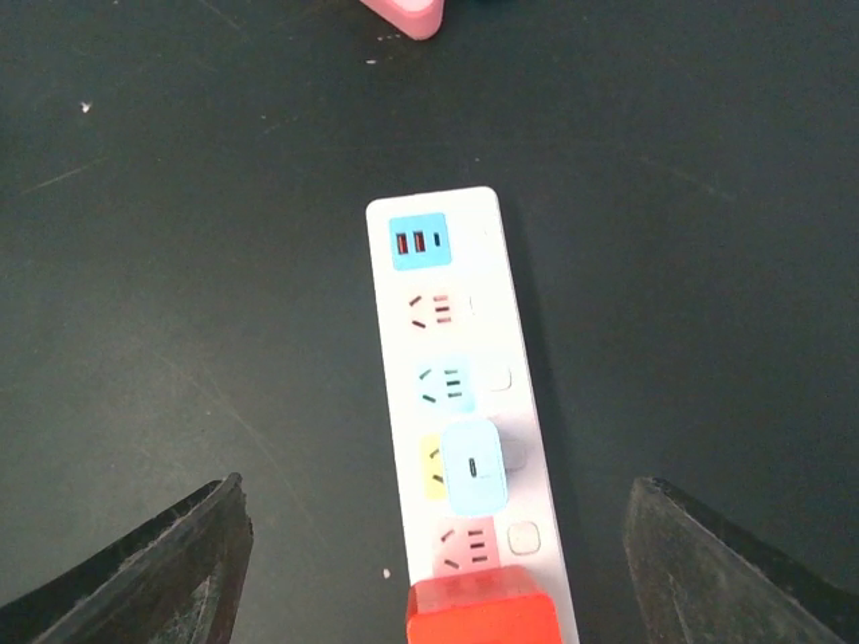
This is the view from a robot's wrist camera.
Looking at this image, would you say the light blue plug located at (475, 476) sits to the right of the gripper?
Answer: yes
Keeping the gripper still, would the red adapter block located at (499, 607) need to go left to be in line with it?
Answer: yes
